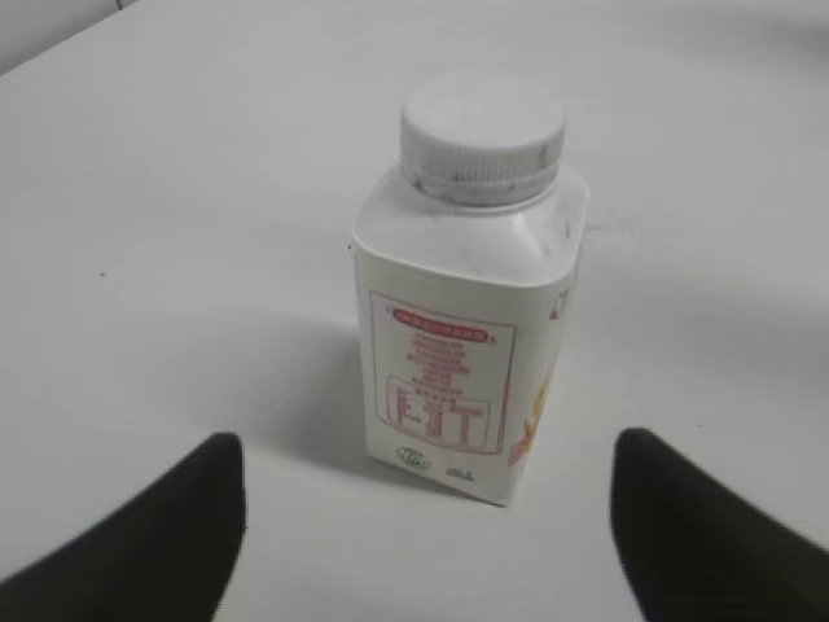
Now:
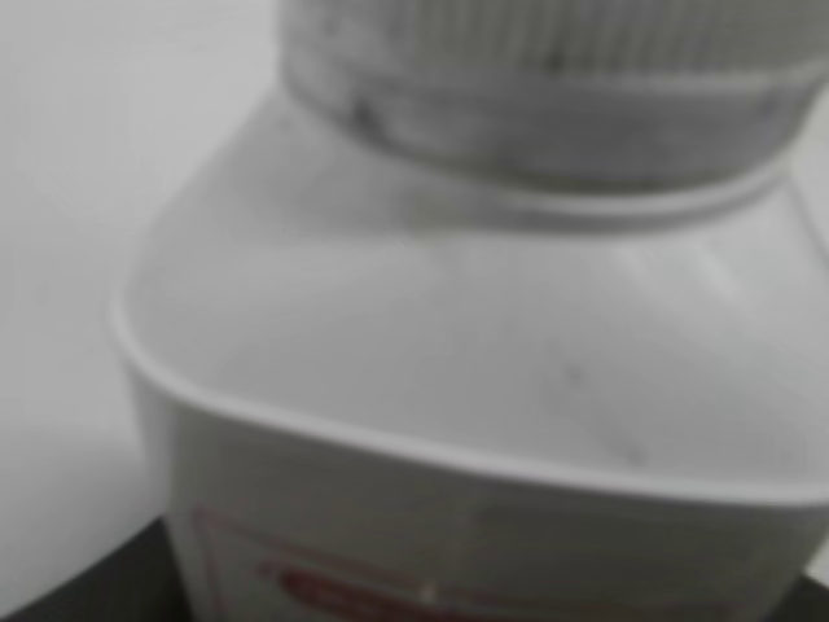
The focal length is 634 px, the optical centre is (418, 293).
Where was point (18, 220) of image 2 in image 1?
[223, 182]
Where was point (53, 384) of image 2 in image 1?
[243, 272]
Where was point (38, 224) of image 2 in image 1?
[234, 185]
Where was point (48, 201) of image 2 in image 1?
[240, 171]
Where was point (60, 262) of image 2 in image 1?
[246, 207]
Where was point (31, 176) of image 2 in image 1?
[230, 155]
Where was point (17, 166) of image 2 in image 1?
[222, 149]
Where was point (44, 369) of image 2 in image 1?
[239, 265]
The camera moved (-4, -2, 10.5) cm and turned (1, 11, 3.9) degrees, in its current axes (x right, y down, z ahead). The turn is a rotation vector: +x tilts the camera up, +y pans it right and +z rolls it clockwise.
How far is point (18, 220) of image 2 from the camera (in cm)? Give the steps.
Match in image 1: (223, 182)
Lens distortion: small
Without the rotation = (223, 182) rotated by (-1, -11, -3.9) degrees = (73, 203)
Parallax in x = 73 - 18 = 55 px
Pixels from centre = 73 - 418 = -345 px
Depth = (focal length * move right - pixels from centre * move ahead) / parallax = (634 * (-4) - (-345) * 10.5) / 55 = (-2536 - (-3622.5)) / 55 = 1086.5 / 55 = 19.8 cm
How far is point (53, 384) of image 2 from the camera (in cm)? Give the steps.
Match in image 1: (243, 272)
Lens distortion: small
Without the rotation = (243, 272) rotated by (-1, -11, -3.9) degrees = (102, 299)
Parallax in y = 299 - 384 = -85 px
Pixels from centre = 299 - 293 = 6 px
Depth = (focal length * move down - pixels from centre * move ahead) / parallax = (634 * (-2) - 6 * 10.5) / (-85) = (-1268 - 63) / (-85) = -1331 / (-85) = 15.7 cm
